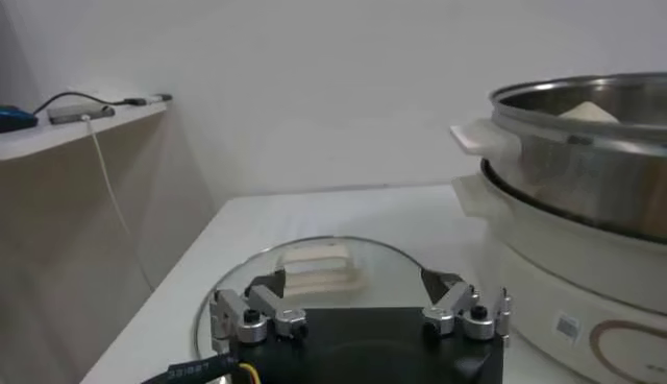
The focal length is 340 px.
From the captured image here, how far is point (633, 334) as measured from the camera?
0.238 metres

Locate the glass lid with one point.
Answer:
(314, 273)

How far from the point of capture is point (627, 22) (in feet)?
1.851

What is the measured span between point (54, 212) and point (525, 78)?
40.62 inches

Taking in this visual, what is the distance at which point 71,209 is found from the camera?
2.532 ft

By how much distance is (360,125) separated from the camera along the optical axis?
26.19 inches

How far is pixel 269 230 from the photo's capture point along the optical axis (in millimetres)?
579

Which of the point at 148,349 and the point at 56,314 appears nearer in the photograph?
the point at 148,349

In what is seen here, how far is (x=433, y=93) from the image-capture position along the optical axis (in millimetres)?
633

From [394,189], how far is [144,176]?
1.748 ft

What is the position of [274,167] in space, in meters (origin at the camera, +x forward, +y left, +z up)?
(0.709, 0.129, 0.057)

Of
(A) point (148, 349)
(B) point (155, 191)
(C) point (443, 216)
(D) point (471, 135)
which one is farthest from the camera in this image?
(B) point (155, 191)

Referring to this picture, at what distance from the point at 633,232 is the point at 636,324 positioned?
0.231 ft

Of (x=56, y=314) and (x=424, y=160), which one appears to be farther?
(x=56, y=314)

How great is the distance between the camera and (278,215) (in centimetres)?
62.8

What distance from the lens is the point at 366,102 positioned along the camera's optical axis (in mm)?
647

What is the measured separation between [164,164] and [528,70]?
0.733m

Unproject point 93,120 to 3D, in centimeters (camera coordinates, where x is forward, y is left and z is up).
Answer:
(48.8, 35.1, 10.7)
